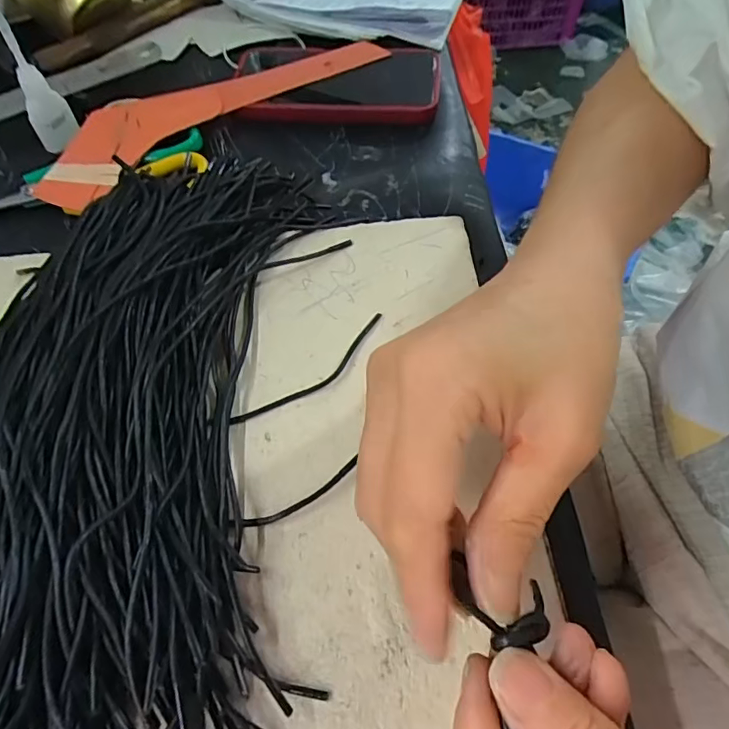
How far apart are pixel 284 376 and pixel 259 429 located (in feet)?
0.100

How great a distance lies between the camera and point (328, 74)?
417 millimetres

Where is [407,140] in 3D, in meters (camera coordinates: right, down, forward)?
(0.032, -0.169, 0.385)

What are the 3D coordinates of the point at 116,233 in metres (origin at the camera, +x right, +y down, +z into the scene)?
(-0.130, -0.069, 0.268)

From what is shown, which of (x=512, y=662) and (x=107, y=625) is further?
(x=107, y=625)

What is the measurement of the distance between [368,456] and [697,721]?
0.840ft

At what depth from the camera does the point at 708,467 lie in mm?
250

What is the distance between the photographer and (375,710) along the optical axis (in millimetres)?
185

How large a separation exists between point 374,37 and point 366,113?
0.390ft

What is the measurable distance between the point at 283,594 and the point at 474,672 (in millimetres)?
93

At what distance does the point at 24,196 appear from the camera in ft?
1.181

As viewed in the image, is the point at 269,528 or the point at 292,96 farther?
the point at 292,96

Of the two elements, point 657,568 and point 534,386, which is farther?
point 657,568

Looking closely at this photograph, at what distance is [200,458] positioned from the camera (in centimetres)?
22.8

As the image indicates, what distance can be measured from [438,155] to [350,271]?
144mm

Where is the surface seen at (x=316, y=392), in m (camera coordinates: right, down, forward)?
(-0.023, 0.014, 0.251)

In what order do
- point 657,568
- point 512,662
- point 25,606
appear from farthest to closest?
point 657,568
point 25,606
point 512,662

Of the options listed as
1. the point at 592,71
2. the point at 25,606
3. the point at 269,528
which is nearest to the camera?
the point at 25,606

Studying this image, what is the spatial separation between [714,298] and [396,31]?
368 millimetres

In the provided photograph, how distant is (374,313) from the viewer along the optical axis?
272 millimetres

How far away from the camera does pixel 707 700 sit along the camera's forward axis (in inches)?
10.59

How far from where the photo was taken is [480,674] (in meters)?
0.137

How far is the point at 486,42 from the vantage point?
65.4cm
